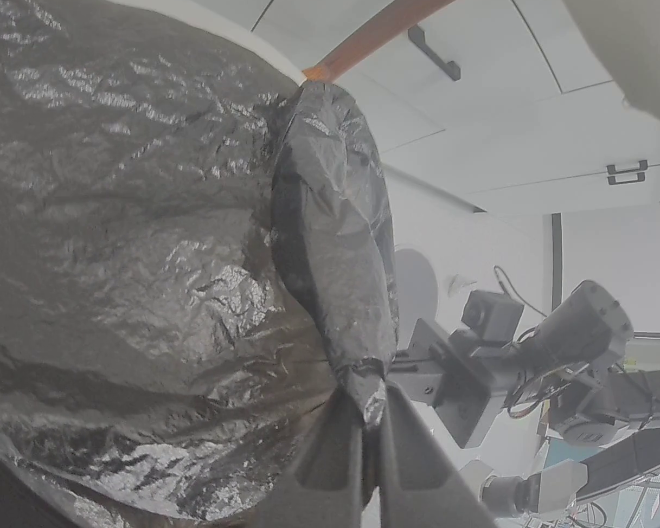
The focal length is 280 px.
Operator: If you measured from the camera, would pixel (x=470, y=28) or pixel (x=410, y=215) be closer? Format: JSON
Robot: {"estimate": "pixel (x=470, y=28)"}
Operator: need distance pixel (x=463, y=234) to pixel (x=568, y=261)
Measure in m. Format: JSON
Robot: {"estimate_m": 1.761}
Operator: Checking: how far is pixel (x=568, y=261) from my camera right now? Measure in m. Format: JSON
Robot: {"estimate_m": 1.962}
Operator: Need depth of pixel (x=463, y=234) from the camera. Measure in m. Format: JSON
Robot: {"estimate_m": 1.101}
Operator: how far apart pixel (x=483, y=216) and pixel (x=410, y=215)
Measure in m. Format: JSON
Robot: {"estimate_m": 0.578}
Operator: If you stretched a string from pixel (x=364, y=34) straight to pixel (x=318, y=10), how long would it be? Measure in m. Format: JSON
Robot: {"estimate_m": 0.099}
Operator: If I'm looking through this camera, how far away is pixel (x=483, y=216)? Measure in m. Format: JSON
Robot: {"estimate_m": 1.217}
